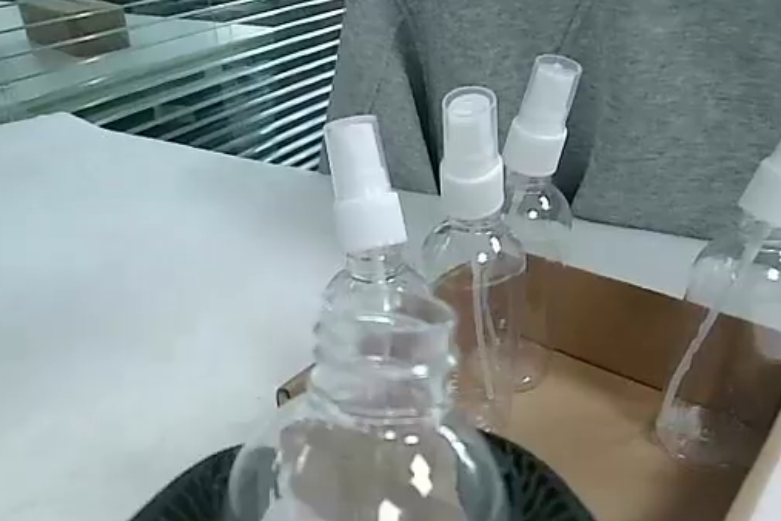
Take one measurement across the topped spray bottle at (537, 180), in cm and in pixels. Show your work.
Actual size ≈ 15.0 cm
Edge pixels: (525, 389), (545, 55)
Size in pixels = √((545 − 525)² + (389 − 55)²) = 335 px
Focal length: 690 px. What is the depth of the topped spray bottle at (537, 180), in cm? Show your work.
Distance from the camera = focal length × actual size / size in pixels = 690 × 15.0 / 335 = 30.9 cm
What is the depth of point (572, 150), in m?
0.47
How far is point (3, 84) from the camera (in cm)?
84.6
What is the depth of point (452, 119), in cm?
22.7
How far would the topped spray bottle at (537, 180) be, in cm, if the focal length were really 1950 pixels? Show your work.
Distance from the camera = focal length × actual size / size in pixels = 1950 × 15.0 / 335 = 87.3 cm
